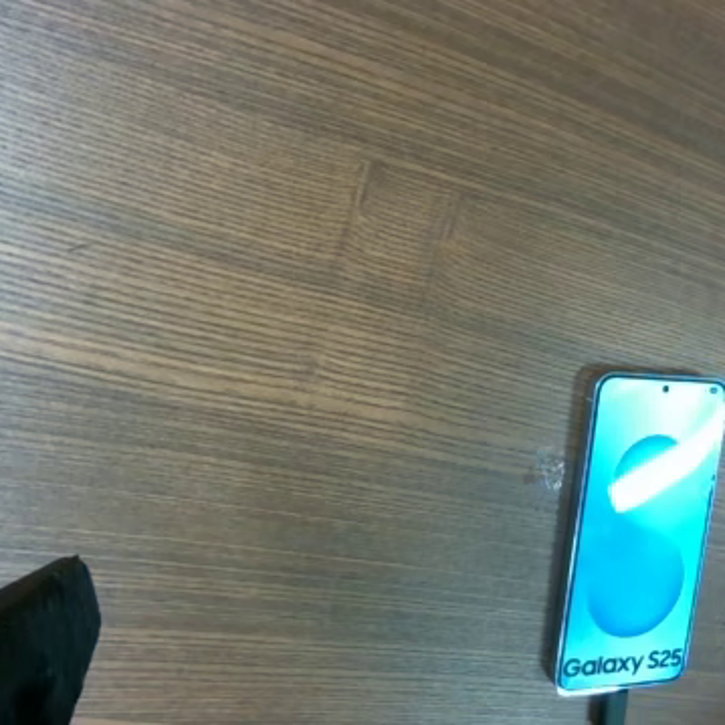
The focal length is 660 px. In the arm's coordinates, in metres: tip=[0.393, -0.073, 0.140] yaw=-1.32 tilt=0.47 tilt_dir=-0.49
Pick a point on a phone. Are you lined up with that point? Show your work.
Phone: at (653, 449)
Spot straight below the gripper: (283, 409)
Offset right in the picture ≈ 0.158 m
Offset up in the picture ≈ -0.025 m
Picture right, in the arm's axes = (cos(yaw), sin(yaw)) = (cos(-1.32), sin(-1.32)) = (0.248, -0.969)
Picture up, in the arm's axes = (-sin(yaw), cos(yaw)) = (0.969, 0.248)
Move = offset right × picture right + offset up × picture up = 0.158 × (0.248, -0.969) + (-0.025) × (0.969, 0.248) = (0.015, -0.159) m
Goal = tip + move = (0.393, -0.073) + (0.015, -0.159) = (0.408, -0.232) m
Length of the move = √(0.015² + (-0.159)²) = 0.160 m
Lined up (within 0.02 m)? 0.160 ≥ 0.02, so no
